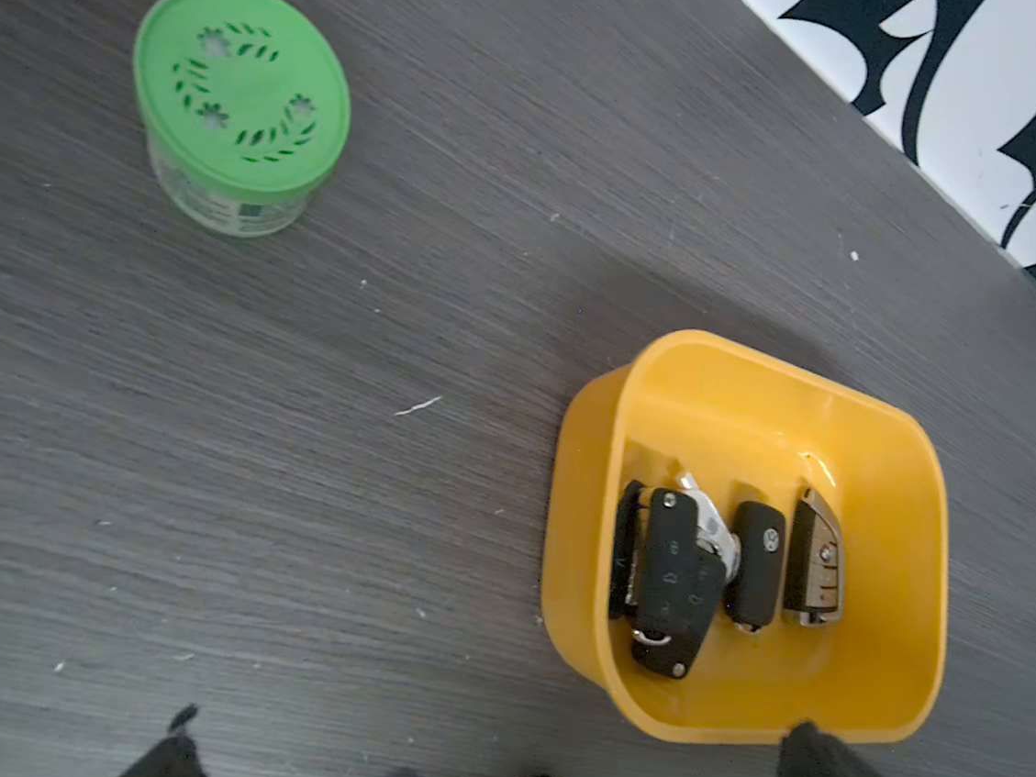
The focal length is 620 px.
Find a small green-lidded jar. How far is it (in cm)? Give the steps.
Pixel: (240, 80)
Endpoints: (146, 125), (345, 84)
Span in the image = √((345 - 146)² + (125 - 84)²) = 203 px
Physical span ≈ 6.9 cm
Distance = focal length × physical span / span in the image = 620 × 6.9 / 203 = 21.1 cm
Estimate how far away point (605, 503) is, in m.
0.243
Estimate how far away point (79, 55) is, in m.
0.232
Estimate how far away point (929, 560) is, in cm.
34.9
